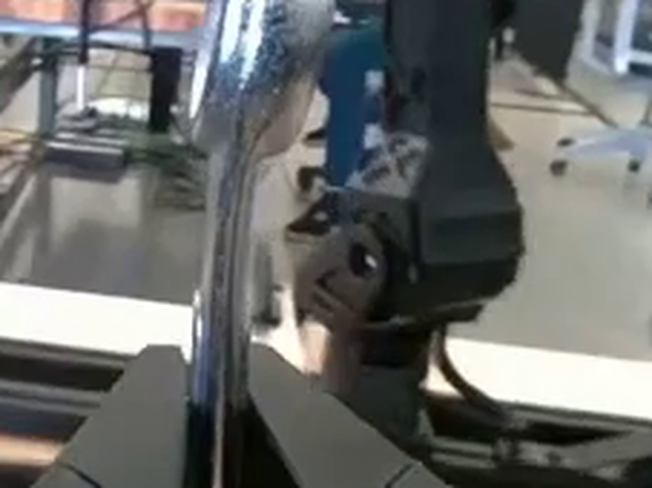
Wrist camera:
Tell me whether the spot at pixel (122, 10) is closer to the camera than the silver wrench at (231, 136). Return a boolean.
false
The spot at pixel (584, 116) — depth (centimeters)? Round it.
Its depth is about 431 centimeters.
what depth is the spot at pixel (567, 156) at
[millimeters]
Around 3883 millimeters.
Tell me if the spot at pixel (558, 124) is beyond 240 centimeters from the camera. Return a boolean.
true
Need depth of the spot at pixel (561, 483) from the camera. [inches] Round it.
I'd estimate 20 inches.
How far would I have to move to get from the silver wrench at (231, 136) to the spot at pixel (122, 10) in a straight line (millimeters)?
Approximately 1598 millimeters.
